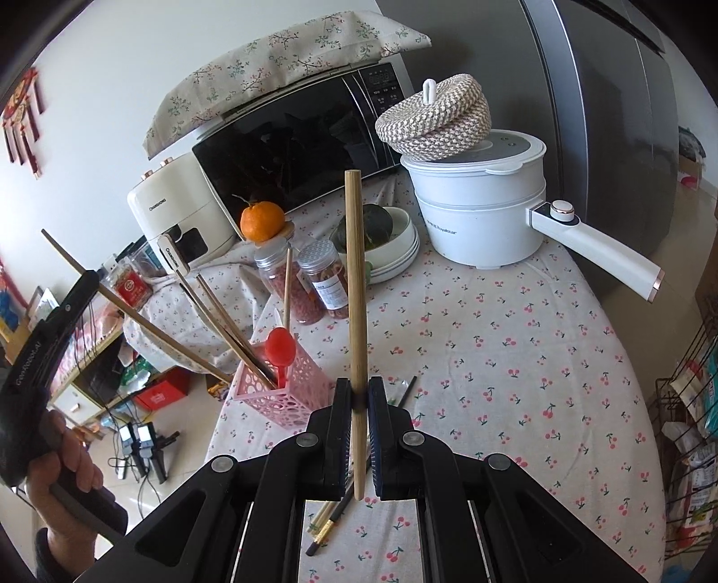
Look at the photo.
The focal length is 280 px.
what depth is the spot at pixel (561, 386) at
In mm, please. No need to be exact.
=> approx. 243 millimetres
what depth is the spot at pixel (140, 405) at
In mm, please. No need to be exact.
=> approx. 869 millimetres
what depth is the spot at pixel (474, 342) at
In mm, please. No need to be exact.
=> approx. 331 millimetres
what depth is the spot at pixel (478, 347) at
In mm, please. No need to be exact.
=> approx. 324 millimetres
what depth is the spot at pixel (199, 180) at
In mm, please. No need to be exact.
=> approx. 526 millimetres
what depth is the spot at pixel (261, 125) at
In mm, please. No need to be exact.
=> approx. 416 millimetres
